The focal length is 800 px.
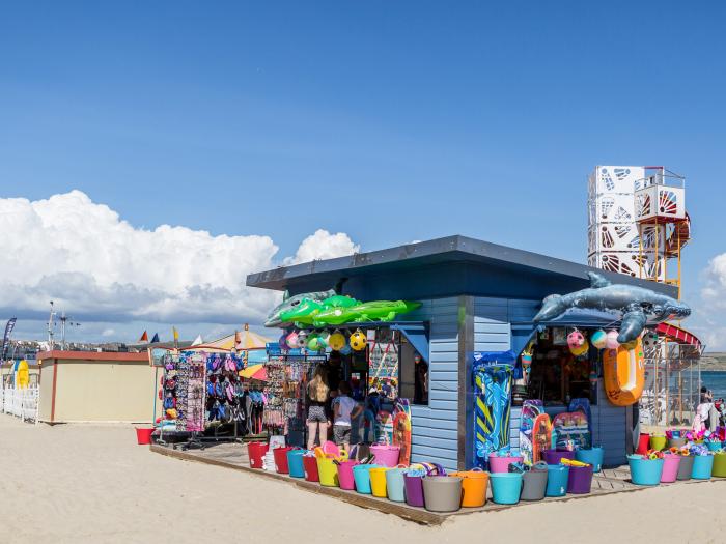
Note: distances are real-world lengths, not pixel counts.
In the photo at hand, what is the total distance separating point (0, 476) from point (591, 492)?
9309 mm

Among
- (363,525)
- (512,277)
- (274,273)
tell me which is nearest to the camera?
(363,525)

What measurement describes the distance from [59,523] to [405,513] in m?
4.14

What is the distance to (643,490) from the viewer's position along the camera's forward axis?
36.4ft

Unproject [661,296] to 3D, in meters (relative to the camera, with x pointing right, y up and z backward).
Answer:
(4.43, -0.37, -11.81)

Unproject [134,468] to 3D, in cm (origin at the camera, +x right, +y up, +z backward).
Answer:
(-398, -343, -1384)

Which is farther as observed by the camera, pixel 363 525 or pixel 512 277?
pixel 512 277

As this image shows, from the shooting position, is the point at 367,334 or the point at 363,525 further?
the point at 367,334

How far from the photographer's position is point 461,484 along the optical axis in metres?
9.55

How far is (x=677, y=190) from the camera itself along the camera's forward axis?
108 feet

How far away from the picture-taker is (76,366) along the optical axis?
24094mm

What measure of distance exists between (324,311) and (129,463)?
16.0 feet

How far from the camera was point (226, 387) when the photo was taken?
662 inches

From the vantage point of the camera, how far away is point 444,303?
11.9 m

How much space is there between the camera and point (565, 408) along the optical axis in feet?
41.3

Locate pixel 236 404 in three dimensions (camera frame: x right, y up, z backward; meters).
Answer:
(-2.70, -2.84, -17.05)

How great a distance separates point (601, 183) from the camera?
35219 millimetres

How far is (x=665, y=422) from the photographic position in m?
26.9

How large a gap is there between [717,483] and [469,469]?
3.94 m

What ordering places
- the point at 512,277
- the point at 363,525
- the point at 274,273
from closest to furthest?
the point at 363,525
the point at 512,277
the point at 274,273

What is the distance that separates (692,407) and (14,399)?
2342 centimetres

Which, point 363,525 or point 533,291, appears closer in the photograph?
point 363,525

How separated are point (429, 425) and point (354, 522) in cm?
271
